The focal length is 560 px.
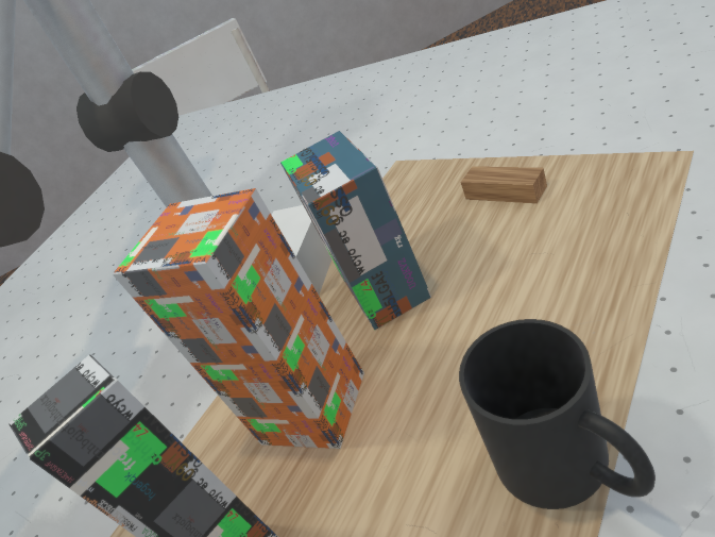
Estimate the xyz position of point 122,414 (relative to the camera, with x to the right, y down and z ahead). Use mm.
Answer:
(-114, 70, 276)

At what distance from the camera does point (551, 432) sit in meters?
0.290

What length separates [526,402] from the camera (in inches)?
15.14

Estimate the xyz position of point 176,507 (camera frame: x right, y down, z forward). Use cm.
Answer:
(-9.8, 13.0, 31.0)

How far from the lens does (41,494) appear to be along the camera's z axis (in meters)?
0.524

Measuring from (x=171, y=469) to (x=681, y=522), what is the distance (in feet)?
0.928

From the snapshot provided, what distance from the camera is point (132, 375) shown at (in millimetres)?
607

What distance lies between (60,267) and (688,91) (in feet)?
2.951

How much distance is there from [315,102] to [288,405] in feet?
2.380

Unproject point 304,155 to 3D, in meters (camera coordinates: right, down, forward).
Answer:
(-0.047, -0.100, 0.497)

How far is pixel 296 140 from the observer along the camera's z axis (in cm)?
91.3

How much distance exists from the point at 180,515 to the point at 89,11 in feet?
1.718

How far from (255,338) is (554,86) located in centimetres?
57.0

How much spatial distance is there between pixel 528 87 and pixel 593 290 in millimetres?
402

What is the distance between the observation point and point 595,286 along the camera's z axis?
0.456 meters

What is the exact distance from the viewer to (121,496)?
0.937 ft

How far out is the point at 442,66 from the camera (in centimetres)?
91.8

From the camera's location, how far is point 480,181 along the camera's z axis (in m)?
0.588
